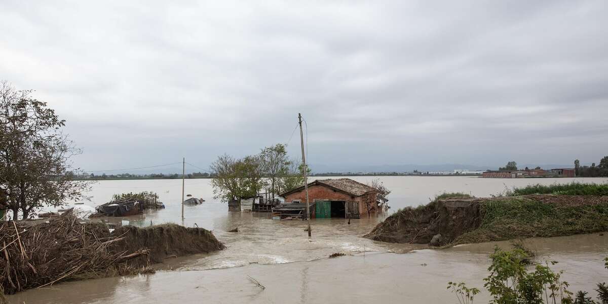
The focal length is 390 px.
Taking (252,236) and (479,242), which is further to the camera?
(252,236)

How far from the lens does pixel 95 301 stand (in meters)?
10.5

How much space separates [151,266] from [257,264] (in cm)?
402

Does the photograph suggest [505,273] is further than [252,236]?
No

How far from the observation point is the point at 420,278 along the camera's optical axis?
1177 centimetres

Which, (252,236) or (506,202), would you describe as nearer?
(506,202)

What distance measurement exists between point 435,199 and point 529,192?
28.3 feet

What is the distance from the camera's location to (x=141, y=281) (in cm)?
1269

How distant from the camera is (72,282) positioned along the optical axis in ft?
40.4

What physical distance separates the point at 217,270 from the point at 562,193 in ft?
62.7

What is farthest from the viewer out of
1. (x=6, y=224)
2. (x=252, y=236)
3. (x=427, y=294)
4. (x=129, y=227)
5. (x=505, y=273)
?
(x=252, y=236)

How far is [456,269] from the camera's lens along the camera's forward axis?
12.8 metres

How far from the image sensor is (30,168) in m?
19.6

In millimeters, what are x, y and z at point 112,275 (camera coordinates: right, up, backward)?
(-6484, -4182, -13297)

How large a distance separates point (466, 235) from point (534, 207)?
3741 mm

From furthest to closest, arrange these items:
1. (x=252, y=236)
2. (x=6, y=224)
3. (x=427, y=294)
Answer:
1. (x=252, y=236)
2. (x=6, y=224)
3. (x=427, y=294)

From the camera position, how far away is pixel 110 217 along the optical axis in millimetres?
44531

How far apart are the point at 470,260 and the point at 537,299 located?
343 inches

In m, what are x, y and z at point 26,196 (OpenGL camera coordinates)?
(-14.22, -2.27, -20.11)

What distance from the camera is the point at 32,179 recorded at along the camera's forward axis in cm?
1973

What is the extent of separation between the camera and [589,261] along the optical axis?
12.9 m

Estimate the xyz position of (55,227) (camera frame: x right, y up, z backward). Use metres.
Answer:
(-8.53, -2.60, -13.48)

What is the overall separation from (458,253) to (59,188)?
20.3 m
